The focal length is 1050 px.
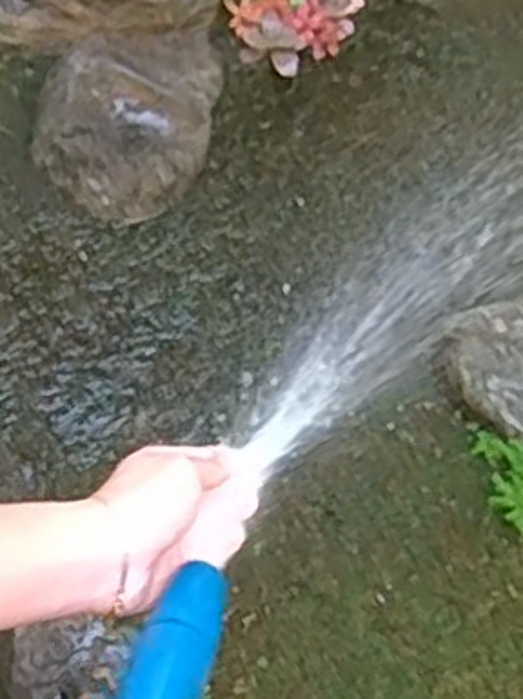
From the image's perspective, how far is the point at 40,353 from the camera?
1278 millimetres

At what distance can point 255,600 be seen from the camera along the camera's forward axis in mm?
1185

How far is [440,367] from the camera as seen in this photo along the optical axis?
129.2 cm

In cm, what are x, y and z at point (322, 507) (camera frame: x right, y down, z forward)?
(7.0, 18.7, 124.3)

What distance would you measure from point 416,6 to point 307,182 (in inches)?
12.77

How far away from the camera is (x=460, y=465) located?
1256 mm

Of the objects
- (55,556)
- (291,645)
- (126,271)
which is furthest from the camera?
(126,271)

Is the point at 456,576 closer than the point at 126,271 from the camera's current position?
Yes

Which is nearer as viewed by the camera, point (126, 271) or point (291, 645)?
point (291, 645)

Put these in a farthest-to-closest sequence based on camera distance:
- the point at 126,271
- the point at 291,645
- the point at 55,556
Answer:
the point at 126,271 > the point at 291,645 > the point at 55,556

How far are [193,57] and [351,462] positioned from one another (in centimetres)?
56.8

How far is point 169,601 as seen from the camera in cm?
44.6

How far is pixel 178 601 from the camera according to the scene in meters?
0.446

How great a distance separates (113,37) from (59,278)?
34.0 cm

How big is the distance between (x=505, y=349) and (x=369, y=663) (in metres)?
0.396

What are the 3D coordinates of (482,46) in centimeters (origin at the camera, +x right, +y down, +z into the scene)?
(29.7, -41.2, 152.1)

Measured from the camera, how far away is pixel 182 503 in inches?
18.00

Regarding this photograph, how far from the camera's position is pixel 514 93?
1476 mm

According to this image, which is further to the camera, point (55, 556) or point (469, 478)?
point (469, 478)

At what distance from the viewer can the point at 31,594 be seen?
0.414 meters

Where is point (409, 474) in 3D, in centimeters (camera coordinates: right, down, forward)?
(17.1, 14.9, 125.6)

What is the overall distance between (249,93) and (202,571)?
1065mm

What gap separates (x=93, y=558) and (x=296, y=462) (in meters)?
0.833
